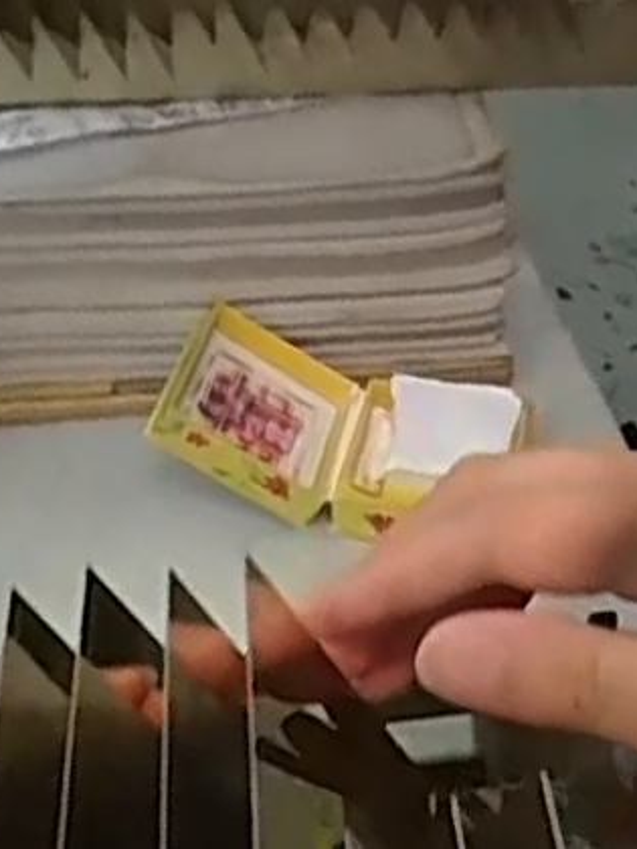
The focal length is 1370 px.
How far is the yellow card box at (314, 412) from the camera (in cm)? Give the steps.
Opposite edges: (183, 346), (517, 449)
Real size ≈ 10.5 cm
Size in the image = √((517 - 183)² + (449 - 346)²) = 350 px
Distance from the camera = focal length · real size / size in the image = 1370 · 10.5 / 350 = 41.1 cm
